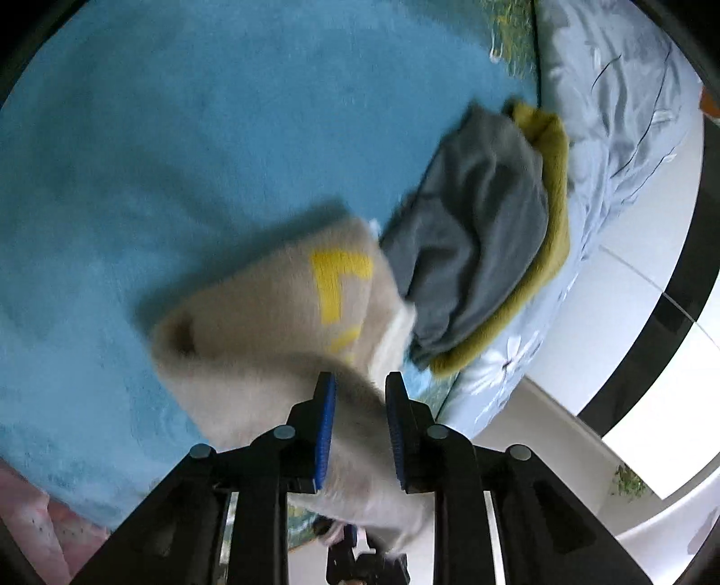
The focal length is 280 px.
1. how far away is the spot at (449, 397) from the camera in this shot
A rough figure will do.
0.66 m
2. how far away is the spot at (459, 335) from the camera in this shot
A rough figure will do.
0.34 m
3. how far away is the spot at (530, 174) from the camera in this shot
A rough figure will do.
0.22 m
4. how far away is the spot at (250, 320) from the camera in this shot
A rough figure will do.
0.16 m
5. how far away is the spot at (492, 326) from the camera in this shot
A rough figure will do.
0.35 m
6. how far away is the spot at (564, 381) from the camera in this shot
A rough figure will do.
1.26 m
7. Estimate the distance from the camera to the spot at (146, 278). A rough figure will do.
0.12 m
